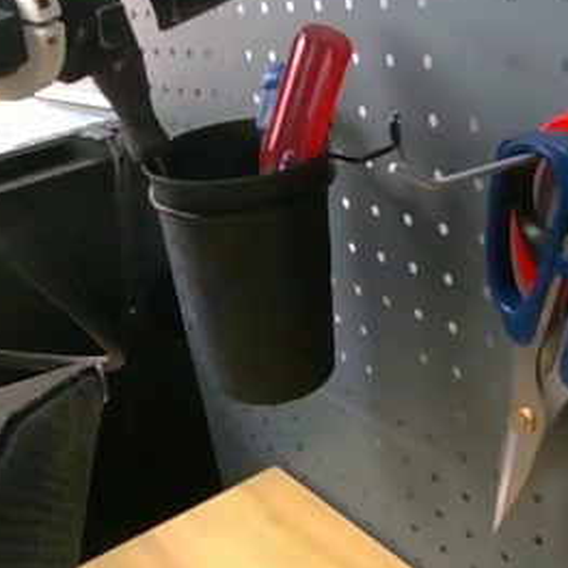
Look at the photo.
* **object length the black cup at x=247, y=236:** 13.1 cm.
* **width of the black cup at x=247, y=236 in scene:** 7.0 cm.
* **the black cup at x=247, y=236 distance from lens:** 35.2 cm.
